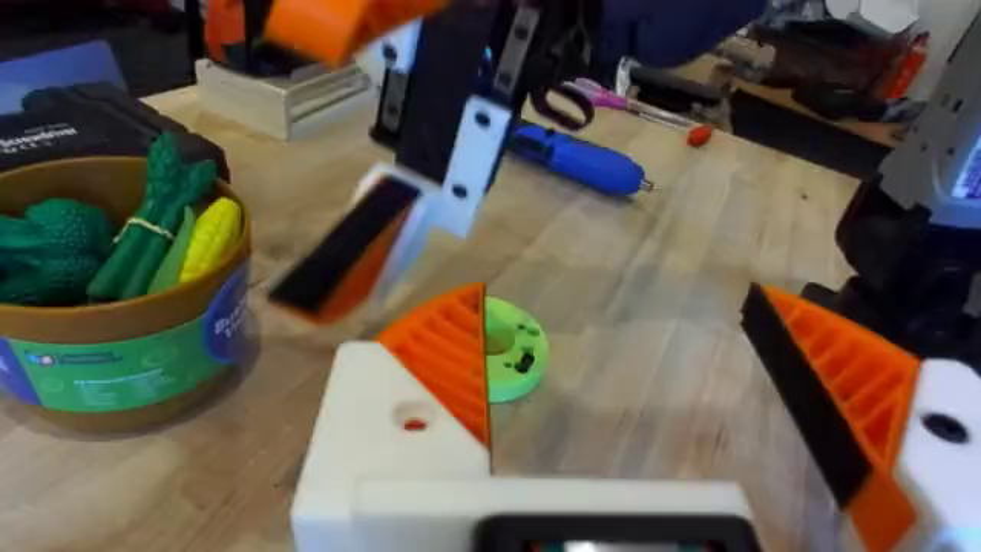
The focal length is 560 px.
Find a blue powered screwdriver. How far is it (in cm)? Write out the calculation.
Location: (590, 163)
Edge pixels: (576, 179), (588, 143)
Apparent size = sqrt((588 - 576)^2 + (179 - 143)^2) = 38 px
Actual size ≈ 4.2 cm
Depth = focal length * actual size / apparent size = 560 * 4.2 / 38 = 61.9 cm
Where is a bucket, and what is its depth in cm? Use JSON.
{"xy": [111, 365], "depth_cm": 25.6}
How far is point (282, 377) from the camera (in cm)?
34.7
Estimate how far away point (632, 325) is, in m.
0.454
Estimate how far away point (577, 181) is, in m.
0.646
